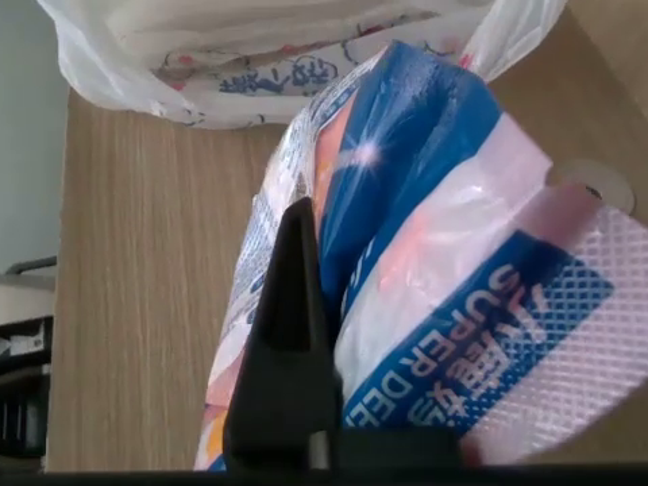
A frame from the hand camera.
From where the picture was taken, pixel (510,42) is about 33.6 cm away.
The 3D distance between pixel (270,141) and pixel (49,220) comes to 91.0 cm.
Of the pair pixel (49,220) and pixel (597,143), the one farther out is pixel (49,220).
Pixel (223,77) is at a depth of 36.5 cm.
The range from the camera to pixel (215,22) is 37.4 cm.
The camera depth at pixel (218,274) is 29.2 cm.
